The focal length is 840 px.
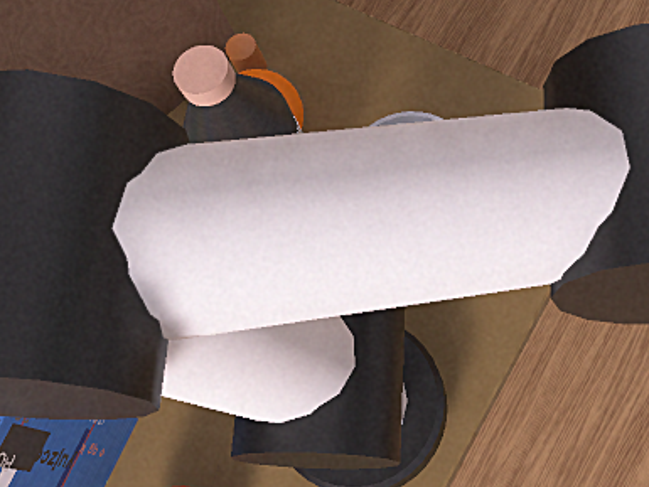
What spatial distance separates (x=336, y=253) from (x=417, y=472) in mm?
311

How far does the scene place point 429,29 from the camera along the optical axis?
4.607 ft

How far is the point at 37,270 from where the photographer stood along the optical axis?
0.251 metres

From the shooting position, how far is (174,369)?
32.0 centimetres

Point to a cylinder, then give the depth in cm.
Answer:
[245, 53], 66.1 cm

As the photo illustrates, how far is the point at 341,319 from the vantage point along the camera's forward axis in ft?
1.379

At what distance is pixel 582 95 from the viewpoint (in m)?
0.310

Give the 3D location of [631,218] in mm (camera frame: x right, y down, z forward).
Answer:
(106, -9, 281)

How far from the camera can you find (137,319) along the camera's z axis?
26.8 cm

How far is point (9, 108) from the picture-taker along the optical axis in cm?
26.5

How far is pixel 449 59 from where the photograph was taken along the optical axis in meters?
0.658

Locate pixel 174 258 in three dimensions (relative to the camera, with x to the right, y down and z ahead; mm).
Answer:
(-46, 5, 268)
